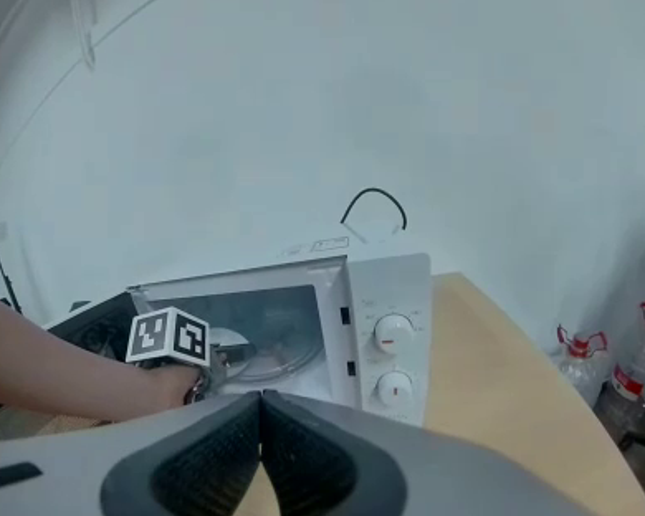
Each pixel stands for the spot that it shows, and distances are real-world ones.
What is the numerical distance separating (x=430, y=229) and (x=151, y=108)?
107.9 cm

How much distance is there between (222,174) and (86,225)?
0.846 meters

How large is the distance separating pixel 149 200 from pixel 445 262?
3.580 ft

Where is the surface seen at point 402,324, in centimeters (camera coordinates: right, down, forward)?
(7.9, 6.4, 24.0)

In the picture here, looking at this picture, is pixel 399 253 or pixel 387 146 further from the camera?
pixel 387 146

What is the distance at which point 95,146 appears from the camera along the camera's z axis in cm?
78.4

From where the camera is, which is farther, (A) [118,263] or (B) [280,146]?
(A) [118,263]

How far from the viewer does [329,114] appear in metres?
0.701

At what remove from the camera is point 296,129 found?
0.721m

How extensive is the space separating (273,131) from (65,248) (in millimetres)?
1371

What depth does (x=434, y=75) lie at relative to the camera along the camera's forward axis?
641 millimetres

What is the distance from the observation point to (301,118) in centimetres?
71.0

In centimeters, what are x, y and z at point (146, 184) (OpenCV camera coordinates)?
(-68.5, -30.6, 81.2)

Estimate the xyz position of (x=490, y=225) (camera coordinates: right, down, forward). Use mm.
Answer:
(516, -99, 726)

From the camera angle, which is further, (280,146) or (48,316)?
(48,316)

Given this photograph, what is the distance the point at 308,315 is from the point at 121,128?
1.057m

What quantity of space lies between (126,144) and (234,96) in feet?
1.696

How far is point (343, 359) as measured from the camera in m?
0.302

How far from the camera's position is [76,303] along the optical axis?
1054mm

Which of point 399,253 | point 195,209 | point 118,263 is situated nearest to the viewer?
point 399,253

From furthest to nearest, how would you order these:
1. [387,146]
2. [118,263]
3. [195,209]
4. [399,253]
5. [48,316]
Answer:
[48,316]
[118,263]
[195,209]
[387,146]
[399,253]

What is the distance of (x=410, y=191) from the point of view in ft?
2.402

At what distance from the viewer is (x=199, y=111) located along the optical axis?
2.383 ft
